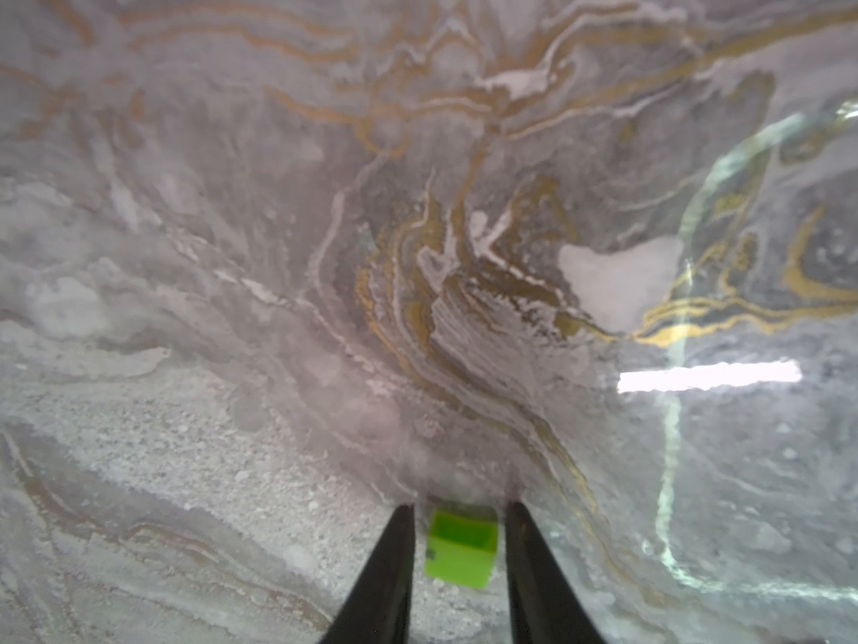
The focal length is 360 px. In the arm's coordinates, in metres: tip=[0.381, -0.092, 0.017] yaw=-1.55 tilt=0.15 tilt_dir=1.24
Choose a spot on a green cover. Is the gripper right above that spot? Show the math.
Green cover: at (462, 549)
Where the gripper would land: (461, 520)
Error right in the picture ≈ 0.001 m
Error up in the picture ≈ -0.005 m
Picture right, in the arm's axes = (cos(yaw), sin(yaw)) = (cos(-1.55), sin(-1.55)) = (0.021, -1.000)
Picture up, in the arm's axes = (-sin(yaw), cos(yaw)) = (1.000, 0.021)
Move = error right × picture right + error up × picture up = 0.001 × (0.021, -1.000) + (-0.005) × (1.000, 0.021) = (-0.005, -0.001) m
Goal = tip + move = (0.381, -0.092) + (-0.005, -0.001) = (0.376, -0.093) m
Length of the move = √((-0.005)² + (-0.001)²) = 0.005 m
Lined up (within 0.02 m)? 0.005 < 0.02, so yes
